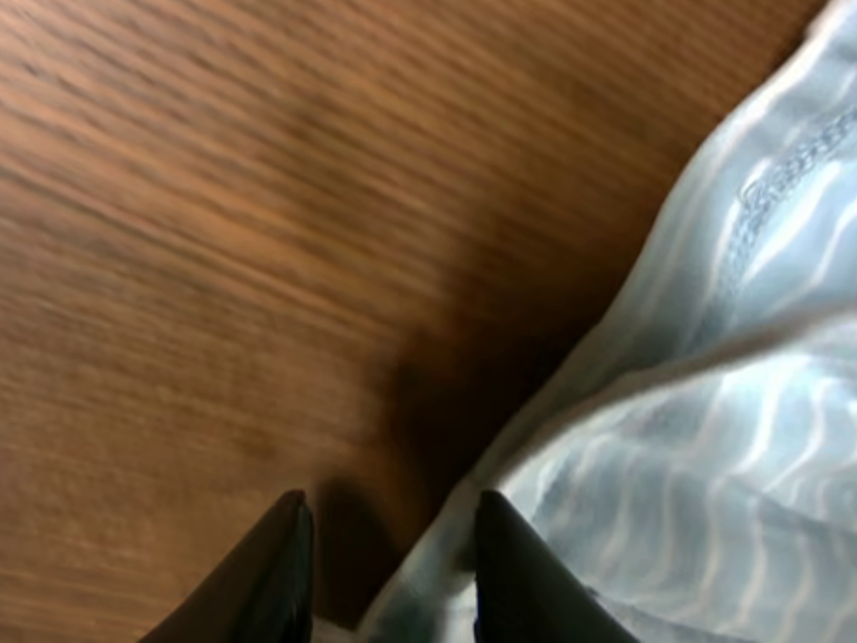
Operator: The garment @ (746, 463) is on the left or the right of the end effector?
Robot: right
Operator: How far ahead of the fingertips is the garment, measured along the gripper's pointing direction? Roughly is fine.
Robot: 26 millimetres
